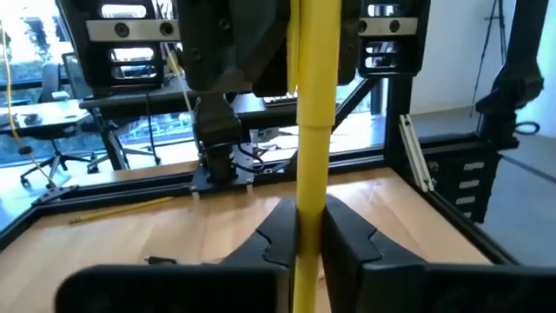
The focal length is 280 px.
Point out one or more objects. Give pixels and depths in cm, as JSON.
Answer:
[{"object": "yellow pen", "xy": [314, 103], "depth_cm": 8.1}]

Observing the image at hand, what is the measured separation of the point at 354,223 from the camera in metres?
0.079

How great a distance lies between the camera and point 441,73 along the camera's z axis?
10.529ft

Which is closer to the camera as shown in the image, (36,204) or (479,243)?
(479,243)

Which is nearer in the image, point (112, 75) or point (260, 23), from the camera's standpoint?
point (260, 23)

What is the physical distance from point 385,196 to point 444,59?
3.343 meters

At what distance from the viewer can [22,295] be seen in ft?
1.244

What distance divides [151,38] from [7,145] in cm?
360.9

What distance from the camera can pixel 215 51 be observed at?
0.130 m

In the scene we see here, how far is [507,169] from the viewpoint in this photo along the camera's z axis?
82.97 inches

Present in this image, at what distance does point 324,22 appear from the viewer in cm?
7.4

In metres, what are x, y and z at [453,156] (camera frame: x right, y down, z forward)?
(0.373, -0.007, 0.600)

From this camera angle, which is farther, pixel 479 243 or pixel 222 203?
pixel 222 203

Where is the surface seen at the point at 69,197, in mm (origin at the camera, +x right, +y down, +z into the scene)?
(-456, 83, 603)

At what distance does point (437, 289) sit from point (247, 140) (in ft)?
2.812

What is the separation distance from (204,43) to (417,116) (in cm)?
359.4

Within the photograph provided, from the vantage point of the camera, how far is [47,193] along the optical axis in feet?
1.980

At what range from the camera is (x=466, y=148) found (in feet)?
1.968
